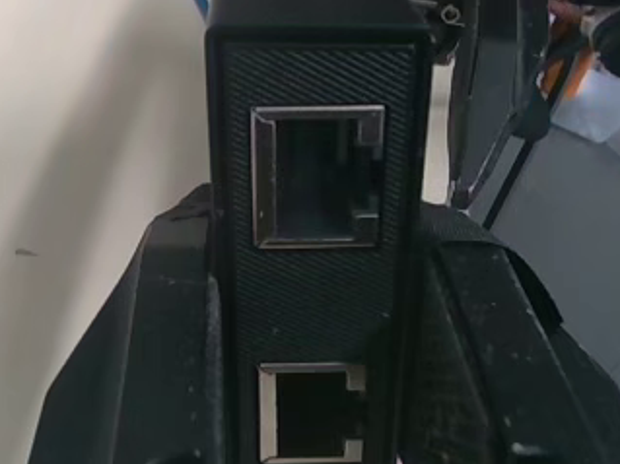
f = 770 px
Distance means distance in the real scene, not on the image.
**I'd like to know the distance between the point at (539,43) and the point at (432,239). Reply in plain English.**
Approximately 9.5 centimetres.

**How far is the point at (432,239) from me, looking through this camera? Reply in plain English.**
About 8.0 centimetres.

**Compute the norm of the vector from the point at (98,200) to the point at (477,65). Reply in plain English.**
Roughly 13.3 centimetres.

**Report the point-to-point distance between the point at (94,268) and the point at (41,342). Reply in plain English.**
It's about 3.0 centimetres.

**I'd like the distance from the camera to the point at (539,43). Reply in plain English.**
I'd estimate 15.9 centimetres.

